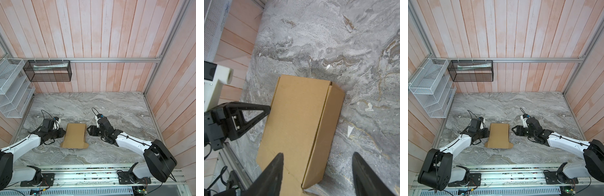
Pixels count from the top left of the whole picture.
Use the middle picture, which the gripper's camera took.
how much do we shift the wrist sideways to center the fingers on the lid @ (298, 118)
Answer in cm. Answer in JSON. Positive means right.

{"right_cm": -3.0}

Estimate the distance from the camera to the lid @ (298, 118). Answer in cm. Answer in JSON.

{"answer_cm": 19.3}

